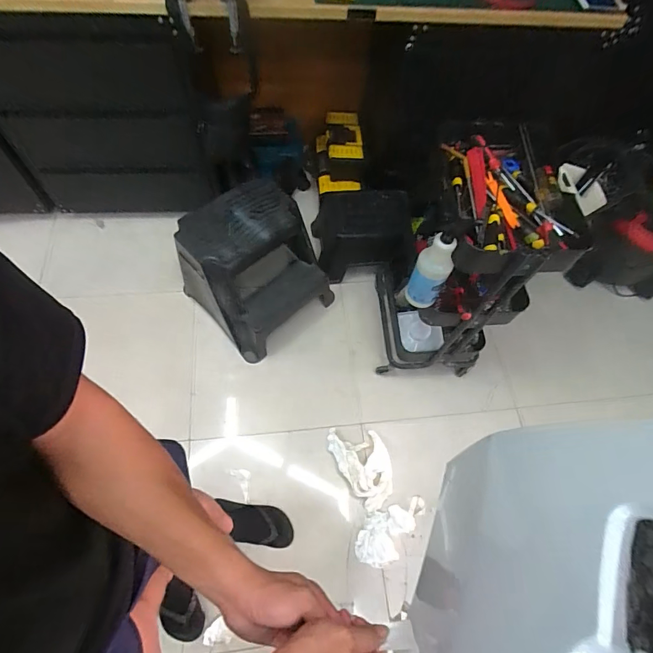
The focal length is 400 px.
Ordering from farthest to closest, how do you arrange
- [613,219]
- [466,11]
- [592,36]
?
[613,219], [592,36], [466,11]

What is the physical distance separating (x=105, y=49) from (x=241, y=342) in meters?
1.005

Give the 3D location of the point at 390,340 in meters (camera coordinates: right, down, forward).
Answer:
(0.245, 0.054, 1.511)

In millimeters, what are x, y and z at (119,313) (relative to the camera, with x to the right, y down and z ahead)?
(-882, -55, 1692)

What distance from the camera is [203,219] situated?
4.380 ft

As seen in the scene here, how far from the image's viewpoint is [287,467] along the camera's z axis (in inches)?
54.67

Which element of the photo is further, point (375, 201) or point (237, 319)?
point (375, 201)

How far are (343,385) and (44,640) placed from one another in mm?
1294

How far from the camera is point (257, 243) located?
131.4 cm

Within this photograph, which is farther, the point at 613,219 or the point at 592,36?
the point at 613,219

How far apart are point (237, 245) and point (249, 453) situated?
0.725 m

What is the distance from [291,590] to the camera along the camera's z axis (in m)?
0.406

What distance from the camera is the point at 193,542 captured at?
1.295 ft

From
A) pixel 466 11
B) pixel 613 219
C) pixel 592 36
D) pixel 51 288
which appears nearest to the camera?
pixel 466 11

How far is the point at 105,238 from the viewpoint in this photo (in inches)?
69.21

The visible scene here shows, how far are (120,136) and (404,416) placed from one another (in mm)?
1430

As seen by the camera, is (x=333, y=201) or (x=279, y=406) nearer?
(x=279, y=406)

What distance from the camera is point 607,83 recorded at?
1318 mm

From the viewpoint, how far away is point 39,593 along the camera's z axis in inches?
10.71

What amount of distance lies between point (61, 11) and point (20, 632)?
150.3 centimetres

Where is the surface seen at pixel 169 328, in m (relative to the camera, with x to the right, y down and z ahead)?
(-0.656, 0.010, 1.656)

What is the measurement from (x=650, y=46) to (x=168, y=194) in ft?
5.654

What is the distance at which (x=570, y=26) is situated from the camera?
1124 millimetres
